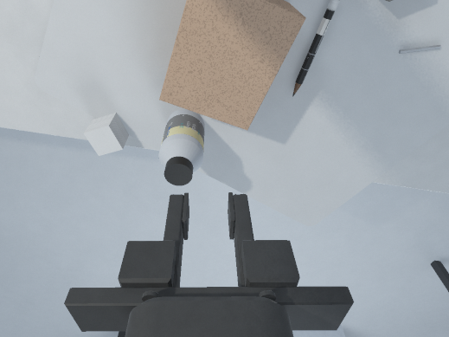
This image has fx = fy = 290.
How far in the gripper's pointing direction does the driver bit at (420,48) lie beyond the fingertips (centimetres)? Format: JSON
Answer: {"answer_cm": 23.9}
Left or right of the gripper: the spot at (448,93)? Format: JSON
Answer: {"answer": "right"}
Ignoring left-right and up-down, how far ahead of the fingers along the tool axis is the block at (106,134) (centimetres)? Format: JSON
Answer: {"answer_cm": 21.5}
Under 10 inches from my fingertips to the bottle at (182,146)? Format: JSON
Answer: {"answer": true}
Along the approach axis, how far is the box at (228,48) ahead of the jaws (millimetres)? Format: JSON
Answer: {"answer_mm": 172}
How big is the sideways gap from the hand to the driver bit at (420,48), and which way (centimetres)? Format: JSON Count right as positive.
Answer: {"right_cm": 23.0}
